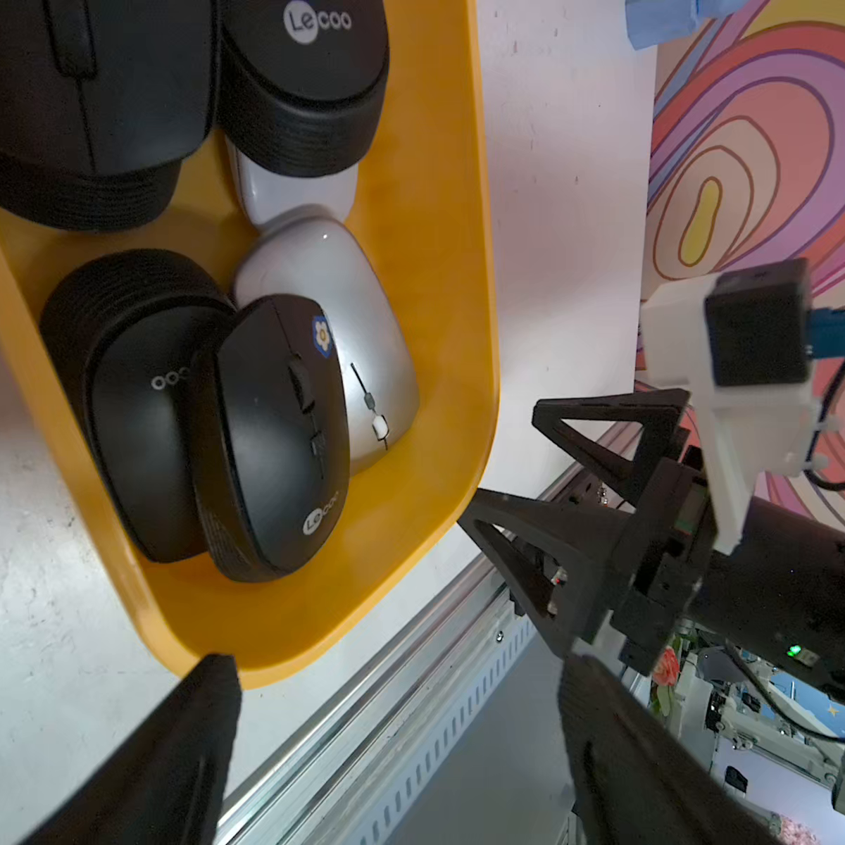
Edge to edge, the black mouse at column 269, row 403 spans five centimetres.
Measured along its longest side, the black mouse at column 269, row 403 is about eight centimetres.
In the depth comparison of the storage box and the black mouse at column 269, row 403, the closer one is the black mouse.
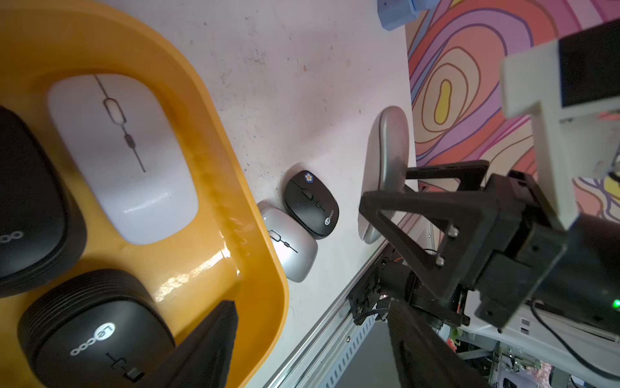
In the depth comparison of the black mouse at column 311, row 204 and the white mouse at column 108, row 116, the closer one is the white mouse.
